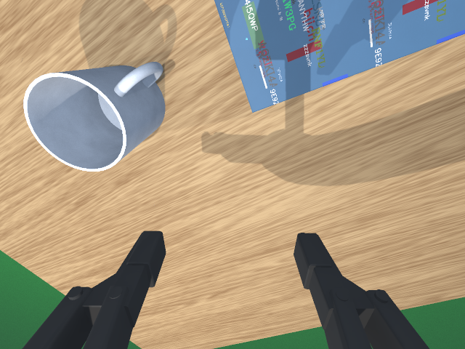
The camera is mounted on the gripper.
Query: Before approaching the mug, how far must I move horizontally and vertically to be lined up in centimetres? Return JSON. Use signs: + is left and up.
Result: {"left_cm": 17.7, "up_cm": 2.3}
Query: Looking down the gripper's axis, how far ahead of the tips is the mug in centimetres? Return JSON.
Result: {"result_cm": 18.8}
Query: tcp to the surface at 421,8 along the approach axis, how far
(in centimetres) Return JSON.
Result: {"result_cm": 11.1}
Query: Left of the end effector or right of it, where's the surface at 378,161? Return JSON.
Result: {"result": "right"}
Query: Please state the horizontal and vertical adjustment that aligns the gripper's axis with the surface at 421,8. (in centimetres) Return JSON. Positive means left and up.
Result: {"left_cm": -13.9, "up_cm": 12.0}
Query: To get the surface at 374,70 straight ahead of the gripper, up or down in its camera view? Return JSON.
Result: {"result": "up"}
